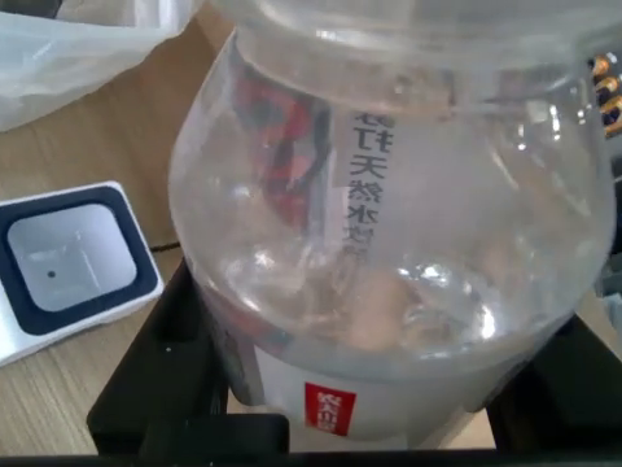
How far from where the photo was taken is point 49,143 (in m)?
0.324

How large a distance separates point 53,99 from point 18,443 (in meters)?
0.247

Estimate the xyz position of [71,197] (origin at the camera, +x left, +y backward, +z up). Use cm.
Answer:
(15.7, -27.4, 2.3)

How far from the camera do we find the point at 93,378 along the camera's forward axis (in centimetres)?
29.3

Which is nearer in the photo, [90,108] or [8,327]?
[8,327]

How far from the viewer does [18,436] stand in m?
0.253

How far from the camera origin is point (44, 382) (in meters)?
0.271

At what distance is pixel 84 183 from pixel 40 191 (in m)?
0.033

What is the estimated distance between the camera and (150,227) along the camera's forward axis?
36.2 centimetres

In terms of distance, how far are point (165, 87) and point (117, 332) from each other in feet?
0.822

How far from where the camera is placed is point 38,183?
1.012 ft

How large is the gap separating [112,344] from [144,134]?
0.631 ft

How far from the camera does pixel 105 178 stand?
13.70 inches

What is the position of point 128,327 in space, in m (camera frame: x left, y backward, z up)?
(0.140, -0.321, -0.072)

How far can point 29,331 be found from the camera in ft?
0.767

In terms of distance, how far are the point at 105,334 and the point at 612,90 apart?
78.13 inches

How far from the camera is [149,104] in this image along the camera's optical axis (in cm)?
40.6

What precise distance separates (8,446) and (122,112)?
0.896 feet

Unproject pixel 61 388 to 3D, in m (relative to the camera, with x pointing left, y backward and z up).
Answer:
(0.166, -0.277, -0.103)
